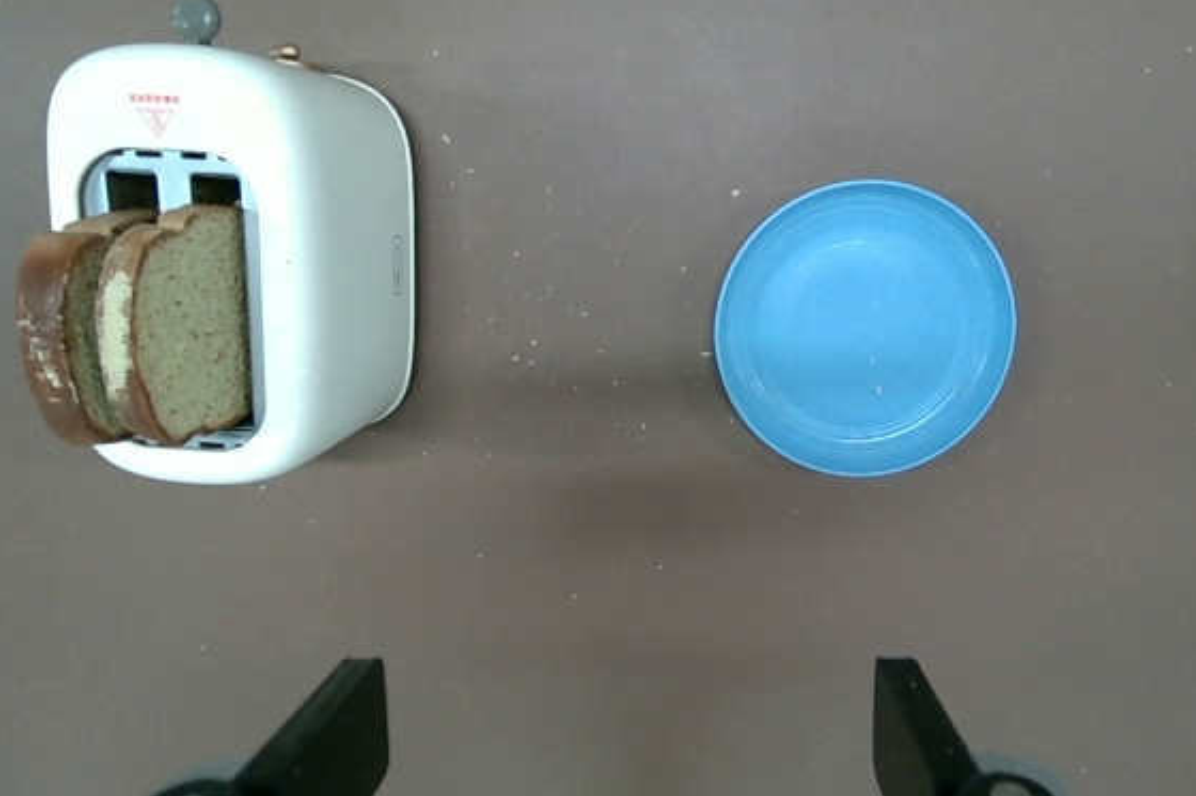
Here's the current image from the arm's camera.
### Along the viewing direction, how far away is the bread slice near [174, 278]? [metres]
0.366

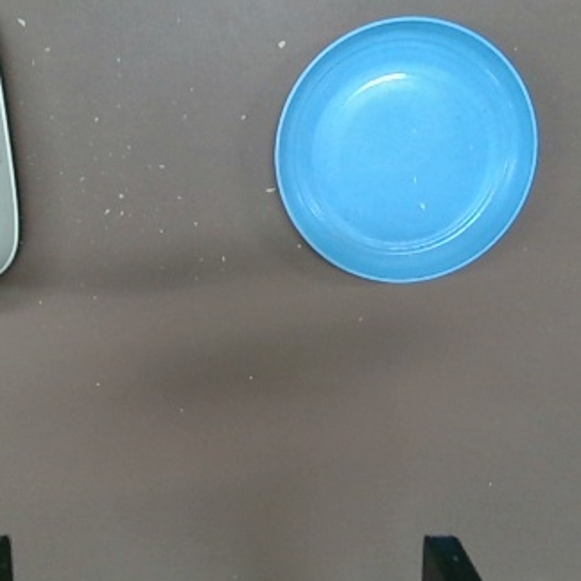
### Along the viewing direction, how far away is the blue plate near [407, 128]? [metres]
0.536

